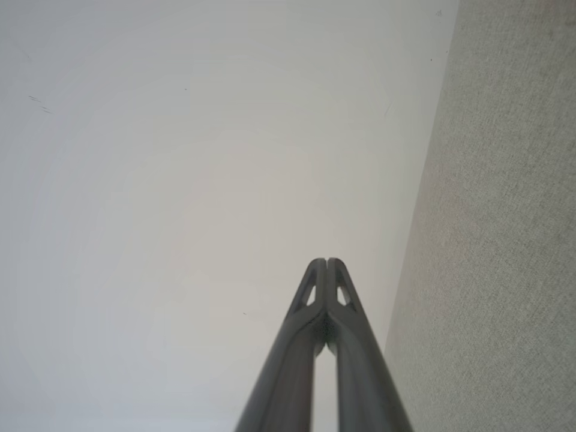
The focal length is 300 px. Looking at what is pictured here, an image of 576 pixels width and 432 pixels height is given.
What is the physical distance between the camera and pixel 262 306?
0.778m

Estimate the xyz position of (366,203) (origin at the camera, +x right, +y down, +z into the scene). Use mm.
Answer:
(168, -27, 619)

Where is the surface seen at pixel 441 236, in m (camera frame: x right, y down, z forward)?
(0.149, 0.020, 0.275)

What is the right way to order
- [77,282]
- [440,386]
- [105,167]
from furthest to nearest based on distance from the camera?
[77,282] → [105,167] → [440,386]

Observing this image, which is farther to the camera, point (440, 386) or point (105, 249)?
point (105, 249)

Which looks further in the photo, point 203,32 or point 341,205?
point 341,205

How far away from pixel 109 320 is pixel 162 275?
247 mm

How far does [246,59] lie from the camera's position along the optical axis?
0.501 m

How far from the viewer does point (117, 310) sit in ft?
2.725

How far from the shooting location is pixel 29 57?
1.723 feet

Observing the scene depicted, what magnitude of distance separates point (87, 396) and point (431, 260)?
122.8cm

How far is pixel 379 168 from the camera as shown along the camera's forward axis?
22.77 inches

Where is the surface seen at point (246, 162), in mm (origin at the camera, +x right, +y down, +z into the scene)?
(-80, -104, 593)

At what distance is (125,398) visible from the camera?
103.9 cm

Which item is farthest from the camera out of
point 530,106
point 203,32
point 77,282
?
point 77,282

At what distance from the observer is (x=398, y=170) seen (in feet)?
1.888

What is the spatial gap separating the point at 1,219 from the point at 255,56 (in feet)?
2.150

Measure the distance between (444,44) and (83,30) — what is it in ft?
1.909

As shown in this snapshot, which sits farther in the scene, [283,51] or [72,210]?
[72,210]

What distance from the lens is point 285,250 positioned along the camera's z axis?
27.17 inches

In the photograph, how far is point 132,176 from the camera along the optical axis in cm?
62.6

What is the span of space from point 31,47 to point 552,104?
2.323 feet

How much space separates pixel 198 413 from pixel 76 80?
1.066 meters
